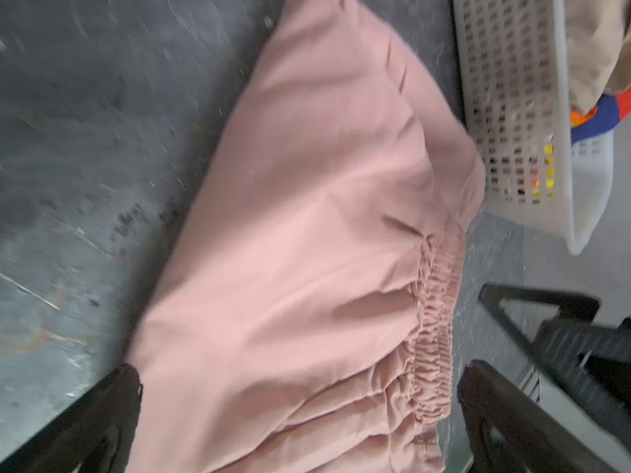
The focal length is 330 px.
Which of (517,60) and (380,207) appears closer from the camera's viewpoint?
(380,207)

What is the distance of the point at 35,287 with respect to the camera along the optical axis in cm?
13.5

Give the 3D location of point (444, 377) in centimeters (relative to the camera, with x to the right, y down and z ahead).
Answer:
(10.0, 10.2, 27.6)

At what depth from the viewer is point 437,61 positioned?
341mm

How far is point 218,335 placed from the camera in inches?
6.59

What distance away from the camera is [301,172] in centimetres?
17.2

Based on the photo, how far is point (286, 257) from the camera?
178 millimetres

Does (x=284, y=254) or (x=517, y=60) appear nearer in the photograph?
(x=284, y=254)

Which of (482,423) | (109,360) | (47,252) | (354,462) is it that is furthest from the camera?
(354,462)

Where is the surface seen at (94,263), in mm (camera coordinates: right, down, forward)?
(-101, 11, 149)

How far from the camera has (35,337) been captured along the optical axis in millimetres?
138

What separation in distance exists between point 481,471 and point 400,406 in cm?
17.0

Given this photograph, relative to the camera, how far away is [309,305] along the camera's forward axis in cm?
20.1

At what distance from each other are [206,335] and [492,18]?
0.370 m

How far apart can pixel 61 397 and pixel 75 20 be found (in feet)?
0.505

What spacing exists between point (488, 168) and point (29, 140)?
0.401 meters

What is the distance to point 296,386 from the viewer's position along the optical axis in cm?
20.4

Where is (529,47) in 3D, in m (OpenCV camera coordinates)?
(0.196, -0.163, 0.295)

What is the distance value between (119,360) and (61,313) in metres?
0.034

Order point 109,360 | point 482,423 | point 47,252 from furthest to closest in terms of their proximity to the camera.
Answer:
point 109,360, point 47,252, point 482,423

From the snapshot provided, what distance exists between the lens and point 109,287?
154mm

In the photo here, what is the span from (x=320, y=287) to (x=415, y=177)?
100 mm

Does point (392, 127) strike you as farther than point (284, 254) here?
Yes
